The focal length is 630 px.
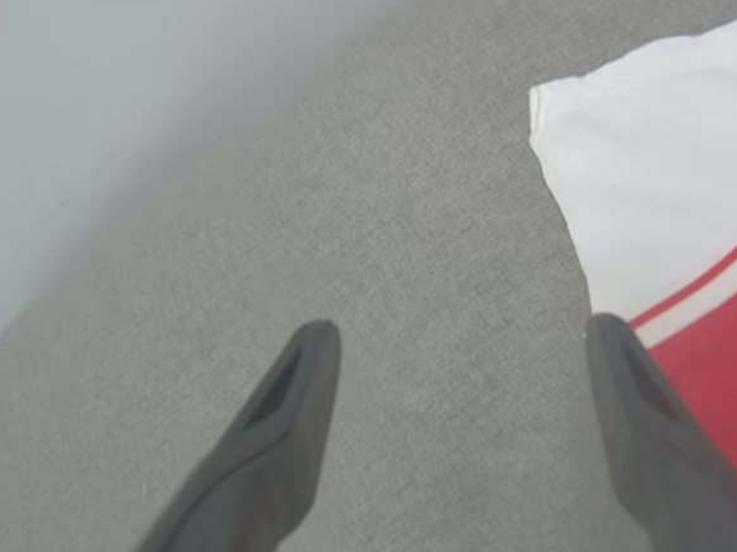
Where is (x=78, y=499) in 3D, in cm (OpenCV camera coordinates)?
(-14.0, 11.0, 33.2)

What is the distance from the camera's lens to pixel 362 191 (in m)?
0.32

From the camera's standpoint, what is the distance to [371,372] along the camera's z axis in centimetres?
27.3

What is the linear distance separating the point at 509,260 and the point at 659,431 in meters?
0.19

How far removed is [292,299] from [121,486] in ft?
0.40

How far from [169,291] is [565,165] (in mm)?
217

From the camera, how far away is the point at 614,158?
253 mm

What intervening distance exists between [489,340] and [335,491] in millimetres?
88

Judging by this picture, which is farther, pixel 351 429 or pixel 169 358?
pixel 169 358

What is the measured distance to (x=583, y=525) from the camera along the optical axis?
0.21 m

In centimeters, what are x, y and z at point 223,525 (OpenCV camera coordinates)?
(-1.6, 2.8, 7.3)

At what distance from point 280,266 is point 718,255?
20.3 centimetres

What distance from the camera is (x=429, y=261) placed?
279 millimetres

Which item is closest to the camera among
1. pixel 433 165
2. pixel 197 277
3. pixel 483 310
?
pixel 483 310

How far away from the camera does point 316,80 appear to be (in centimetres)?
37.3

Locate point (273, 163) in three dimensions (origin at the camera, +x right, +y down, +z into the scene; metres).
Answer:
(-0.050, -0.061, 0.358)

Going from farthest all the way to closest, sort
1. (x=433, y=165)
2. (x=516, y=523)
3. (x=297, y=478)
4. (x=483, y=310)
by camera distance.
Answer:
1. (x=433, y=165)
2. (x=483, y=310)
3. (x=516, y=523)
4. (x=297, y=478)

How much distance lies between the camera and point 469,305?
0.26 metres

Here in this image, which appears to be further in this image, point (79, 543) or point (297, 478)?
point (79, 543)

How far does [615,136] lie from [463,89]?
86mm

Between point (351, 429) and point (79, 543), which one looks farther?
point (79, 543)

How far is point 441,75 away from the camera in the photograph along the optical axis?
1.059 ft

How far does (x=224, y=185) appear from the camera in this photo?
371mm
